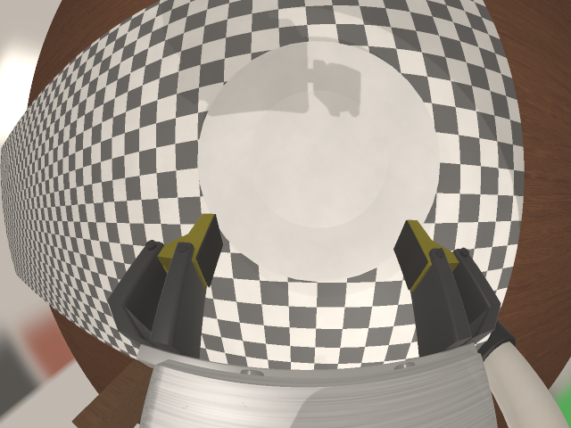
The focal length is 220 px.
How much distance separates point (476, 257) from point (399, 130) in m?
0.18

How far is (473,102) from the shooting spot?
0.17 meters

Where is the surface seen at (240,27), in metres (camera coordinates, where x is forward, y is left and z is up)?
(0.197, 0.054, 0.222)

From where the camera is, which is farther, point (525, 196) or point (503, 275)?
point (525, 196)

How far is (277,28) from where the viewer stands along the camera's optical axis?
0.631 feet

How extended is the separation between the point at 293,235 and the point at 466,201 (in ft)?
0.65

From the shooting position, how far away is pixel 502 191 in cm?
17.8

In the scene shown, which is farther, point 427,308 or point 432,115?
point 432,115

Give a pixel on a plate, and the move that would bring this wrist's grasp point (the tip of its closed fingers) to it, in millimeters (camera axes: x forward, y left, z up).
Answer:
(318, 160), offset (106, -19, 60)

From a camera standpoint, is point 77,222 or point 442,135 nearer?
point 442,135

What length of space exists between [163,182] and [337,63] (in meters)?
0.23

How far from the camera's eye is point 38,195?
1.061 feet

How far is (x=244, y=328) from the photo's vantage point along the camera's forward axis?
26.0 centimetres

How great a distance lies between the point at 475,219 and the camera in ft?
0.63

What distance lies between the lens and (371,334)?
9.20 inches

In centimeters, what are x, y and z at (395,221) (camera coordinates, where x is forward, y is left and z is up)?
(19.7, -10.5, -0.7)

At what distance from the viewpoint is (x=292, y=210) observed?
220 millimetres

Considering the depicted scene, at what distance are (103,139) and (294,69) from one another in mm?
301
